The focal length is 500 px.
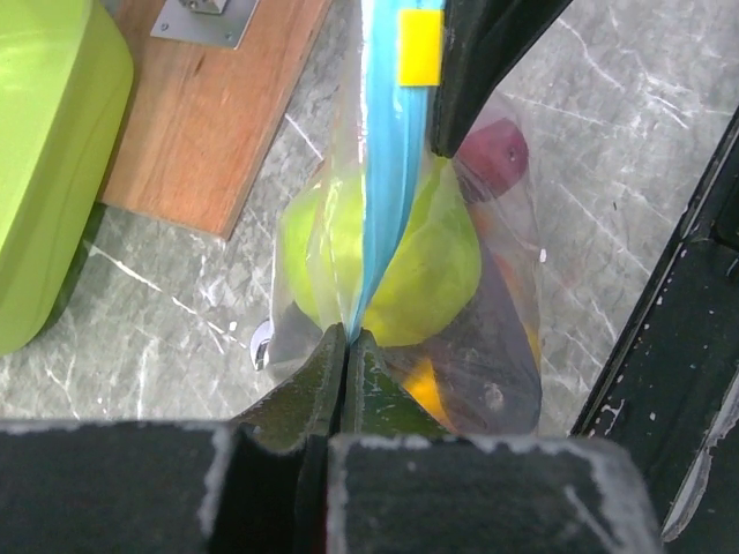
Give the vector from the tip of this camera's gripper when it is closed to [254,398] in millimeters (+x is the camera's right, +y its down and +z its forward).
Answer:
(-83, 74, 231)

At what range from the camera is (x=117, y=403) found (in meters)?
0.402

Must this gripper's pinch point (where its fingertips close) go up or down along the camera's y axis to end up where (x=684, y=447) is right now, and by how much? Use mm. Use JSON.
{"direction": "down", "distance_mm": 90}

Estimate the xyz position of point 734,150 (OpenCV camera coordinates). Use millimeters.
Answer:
(263, -91, 352)

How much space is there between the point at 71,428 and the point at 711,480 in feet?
1.217

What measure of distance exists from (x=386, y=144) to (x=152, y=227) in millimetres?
377

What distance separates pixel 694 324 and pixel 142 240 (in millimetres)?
437

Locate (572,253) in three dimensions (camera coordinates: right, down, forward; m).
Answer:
(0.147, -0.017, 0.360)

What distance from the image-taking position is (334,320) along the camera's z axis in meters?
0.138

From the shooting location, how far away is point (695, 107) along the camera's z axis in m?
0.369

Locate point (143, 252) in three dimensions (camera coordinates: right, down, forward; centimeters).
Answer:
(-19.7, -2.2, 43.6)

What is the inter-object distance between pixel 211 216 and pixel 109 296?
11.7cm

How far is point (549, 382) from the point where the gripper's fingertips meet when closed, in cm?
23.6

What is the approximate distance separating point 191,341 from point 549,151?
321 millimetres

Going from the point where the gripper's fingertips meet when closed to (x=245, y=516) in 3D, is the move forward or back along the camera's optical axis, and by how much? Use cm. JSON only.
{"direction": "back", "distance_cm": 10.9}

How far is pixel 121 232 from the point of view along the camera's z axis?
447 millimetres

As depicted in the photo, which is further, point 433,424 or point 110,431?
point 433,424

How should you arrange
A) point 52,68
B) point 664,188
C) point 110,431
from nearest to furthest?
1. point 110,431
2. point 664,188
3. point 52,68

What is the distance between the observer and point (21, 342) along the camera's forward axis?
40.1 centimetres

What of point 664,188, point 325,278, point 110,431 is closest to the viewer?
point 110,431

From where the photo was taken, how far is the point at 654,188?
36.0 centimetres

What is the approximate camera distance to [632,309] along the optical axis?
0.341 m

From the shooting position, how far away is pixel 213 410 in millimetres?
385

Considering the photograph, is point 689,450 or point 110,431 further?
point 689,450

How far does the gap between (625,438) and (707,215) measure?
16.6cm

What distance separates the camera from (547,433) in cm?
33.2
